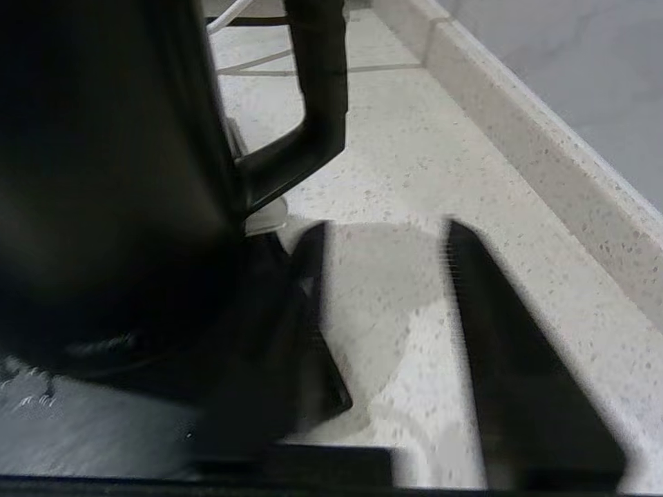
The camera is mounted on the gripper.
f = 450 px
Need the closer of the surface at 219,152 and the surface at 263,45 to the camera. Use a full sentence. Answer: Looking at the surface at 219,152 and the surface at 263,45, the camera sits closer to the surface at 219,152.
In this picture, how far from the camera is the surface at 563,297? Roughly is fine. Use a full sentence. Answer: The range from the camera to the surface at 563,297 is 267 mm.
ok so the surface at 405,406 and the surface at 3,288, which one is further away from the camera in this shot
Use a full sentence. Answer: Looking at the surface at 405,406 and the surface at 3,288, the one further back is the surface at 405,406.
